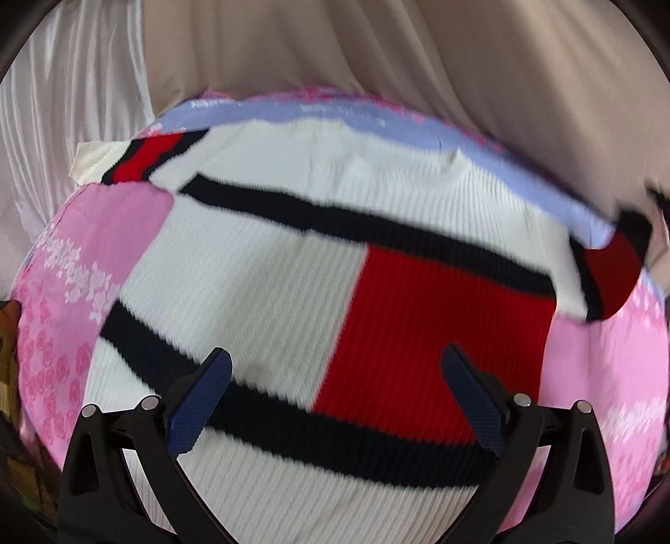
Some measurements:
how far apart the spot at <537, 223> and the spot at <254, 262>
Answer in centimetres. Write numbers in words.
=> Thirty-seven centimetres.
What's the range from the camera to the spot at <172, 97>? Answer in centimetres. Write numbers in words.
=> Forty-one centimetres.
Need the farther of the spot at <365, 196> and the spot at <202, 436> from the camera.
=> The spot at <365, 196>.
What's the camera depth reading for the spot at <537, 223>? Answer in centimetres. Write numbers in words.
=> Twenty-eight centimetres.
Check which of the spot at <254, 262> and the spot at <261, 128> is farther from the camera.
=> The spot at <261, 128>.
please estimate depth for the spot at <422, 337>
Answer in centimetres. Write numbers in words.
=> Twenty centimetres.
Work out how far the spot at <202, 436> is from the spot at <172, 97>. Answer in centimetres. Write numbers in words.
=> Sixty-seven centimetres.
